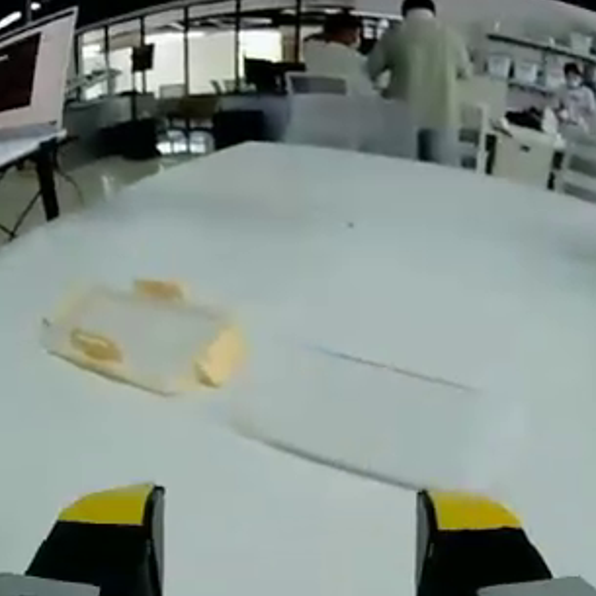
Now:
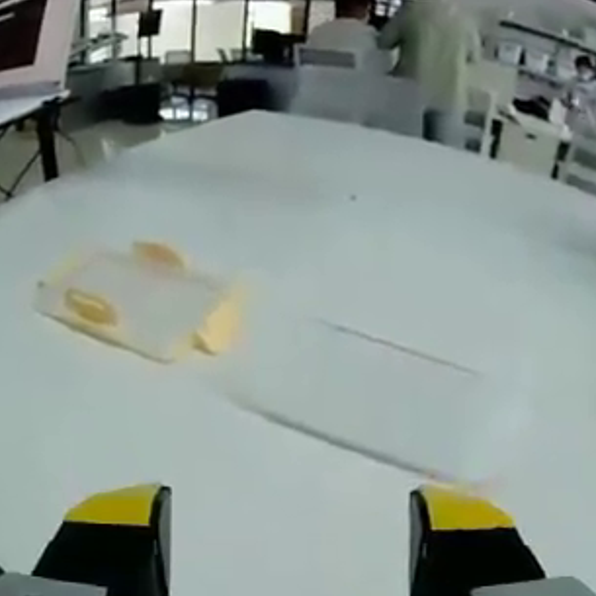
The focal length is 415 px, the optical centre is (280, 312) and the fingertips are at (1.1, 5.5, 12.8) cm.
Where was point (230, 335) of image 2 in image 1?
[231, 365]
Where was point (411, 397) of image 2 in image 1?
[410, 417]
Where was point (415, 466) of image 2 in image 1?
[415, 484]
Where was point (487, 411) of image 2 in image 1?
[486, 425]
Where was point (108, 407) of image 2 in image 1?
[115, 440]
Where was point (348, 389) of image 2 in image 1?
[348, 413]
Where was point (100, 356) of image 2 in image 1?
[106, 392]
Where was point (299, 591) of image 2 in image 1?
out of view
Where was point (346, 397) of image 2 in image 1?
[346, 421]
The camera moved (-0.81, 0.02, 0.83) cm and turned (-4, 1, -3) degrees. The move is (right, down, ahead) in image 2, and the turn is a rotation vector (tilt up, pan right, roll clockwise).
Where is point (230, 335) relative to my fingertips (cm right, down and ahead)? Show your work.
In image 1: (231, 365)
Lens distortion: small
With the camera's turn undone = (231, 365) rotated by (4, -1, 3) degrees = (222, 333)
Disparity in x = 222 - 230 = -8 px, too small to triangulate
Depth ≈ 33.3 cm
Right of the camera = (x - centre x) * depth / focal length = (230 - 280) * 33.3 / 415 = -4.0 cm
Down from the camera = (y - centre y) * depth / focal length = (335 - 312) * 33.3 / 415 = 1.8 cm
From the fingertips = (right, down, depth) - fingertips = (-4.0, 1.8, 33.3) - (1.1, 5.5, 12.8) = (-5.1, -3.7, 20.5) cm
Is that point where the fingertips would close? no
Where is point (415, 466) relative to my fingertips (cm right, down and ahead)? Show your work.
In image 1: (415, 484)
Lens distortion: too large to triangulate
Depth ≈ 23.8 cm
Right of the camera ≈ 8.4 cm
Down from the camera ≈ 9.7 cm
From the fingertips = (right, down, depth) - fingertips = (8.4, 9.7, 23.8) - (1.1, 5.5, 12.8) = (7.3, 4.2, 11.0) cm
Is that point where the fingertips would close? no
